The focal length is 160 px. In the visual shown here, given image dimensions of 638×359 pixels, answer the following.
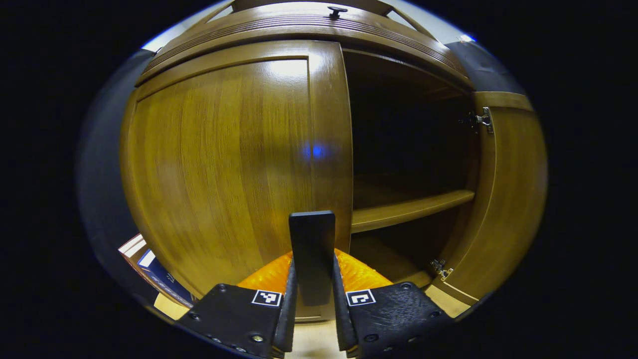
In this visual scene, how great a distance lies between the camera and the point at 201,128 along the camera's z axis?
96mm

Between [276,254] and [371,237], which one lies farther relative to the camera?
[371,237]

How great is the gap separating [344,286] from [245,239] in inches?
4.08

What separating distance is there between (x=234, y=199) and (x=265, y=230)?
1.68 inches

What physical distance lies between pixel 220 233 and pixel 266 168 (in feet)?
0.288

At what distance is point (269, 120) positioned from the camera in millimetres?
109

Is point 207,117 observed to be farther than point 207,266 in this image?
No

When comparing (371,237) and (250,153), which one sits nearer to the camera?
(250,153)

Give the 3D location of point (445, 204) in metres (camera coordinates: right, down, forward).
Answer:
(0.174, 0.035, 0.165)

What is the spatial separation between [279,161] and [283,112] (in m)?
0.043

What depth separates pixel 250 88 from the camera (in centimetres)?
9.6

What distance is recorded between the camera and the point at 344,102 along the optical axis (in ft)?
0.376

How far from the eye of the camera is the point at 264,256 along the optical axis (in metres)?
0.142

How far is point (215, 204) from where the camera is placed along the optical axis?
118 mm

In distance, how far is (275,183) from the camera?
4.93 inches

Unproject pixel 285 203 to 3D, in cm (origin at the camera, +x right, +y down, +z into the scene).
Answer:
(-2.7, 2.1, 13.2)

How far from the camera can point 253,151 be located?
11.4 centimetres
